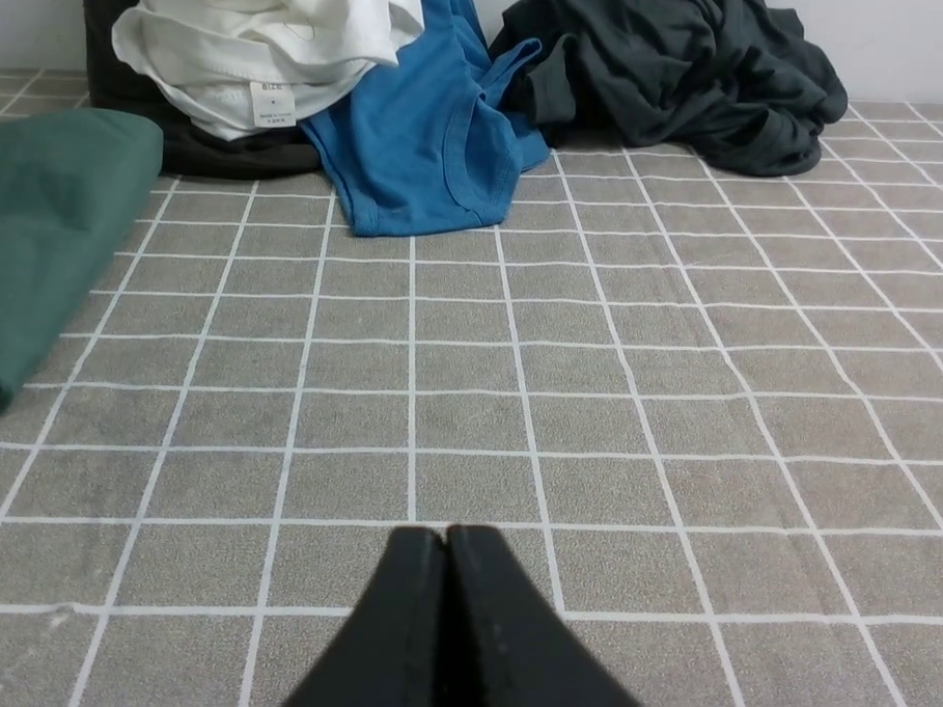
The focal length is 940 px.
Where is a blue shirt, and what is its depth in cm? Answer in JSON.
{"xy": [421, 136], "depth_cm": 57.2}
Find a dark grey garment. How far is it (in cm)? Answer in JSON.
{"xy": [675, 58], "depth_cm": 63.7}
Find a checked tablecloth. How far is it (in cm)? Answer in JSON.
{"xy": [666, 396], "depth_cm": 41.8}
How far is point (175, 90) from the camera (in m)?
0.567
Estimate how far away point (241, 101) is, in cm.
56.5
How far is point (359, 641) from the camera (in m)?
0.086
